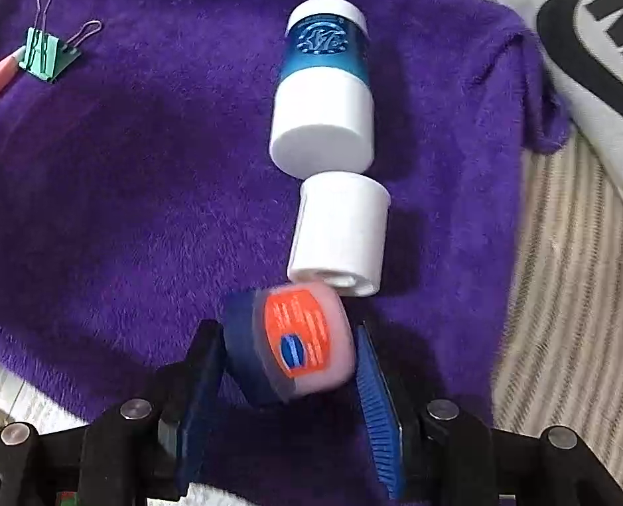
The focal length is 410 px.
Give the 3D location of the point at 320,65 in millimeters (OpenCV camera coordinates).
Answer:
(4, -65, 132)

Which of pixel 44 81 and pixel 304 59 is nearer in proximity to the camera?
pixel 304 59

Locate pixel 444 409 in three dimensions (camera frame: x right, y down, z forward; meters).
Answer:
(0.029, 0.033, 0.079)

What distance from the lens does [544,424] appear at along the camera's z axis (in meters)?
0.124

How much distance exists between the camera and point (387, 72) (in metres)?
0.173

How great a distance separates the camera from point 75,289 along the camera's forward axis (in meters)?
0.139

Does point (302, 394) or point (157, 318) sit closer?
point (302, 394)

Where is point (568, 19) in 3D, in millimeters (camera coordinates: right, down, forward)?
(115, -99, 130)

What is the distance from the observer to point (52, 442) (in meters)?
0.067

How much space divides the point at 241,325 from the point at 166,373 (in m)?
0.029

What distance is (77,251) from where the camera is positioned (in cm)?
14.5

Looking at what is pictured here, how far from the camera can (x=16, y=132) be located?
0.557ft

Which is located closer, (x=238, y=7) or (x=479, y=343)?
(x=479, y=343)

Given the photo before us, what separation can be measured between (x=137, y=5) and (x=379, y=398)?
0.242m

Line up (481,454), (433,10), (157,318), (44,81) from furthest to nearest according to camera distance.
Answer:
(44,81), (433,10), (157,318), (481,454)

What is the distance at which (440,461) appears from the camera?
0.069 metres

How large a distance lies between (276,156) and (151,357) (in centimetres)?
8.2

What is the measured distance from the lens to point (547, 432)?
0.071 metres

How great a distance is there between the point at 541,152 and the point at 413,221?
0.082 metres

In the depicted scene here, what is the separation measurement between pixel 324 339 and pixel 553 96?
15.8cm

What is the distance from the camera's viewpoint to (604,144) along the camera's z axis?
143 millimetres

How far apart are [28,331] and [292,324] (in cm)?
10.6

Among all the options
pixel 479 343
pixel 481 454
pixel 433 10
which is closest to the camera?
pixel 481 454
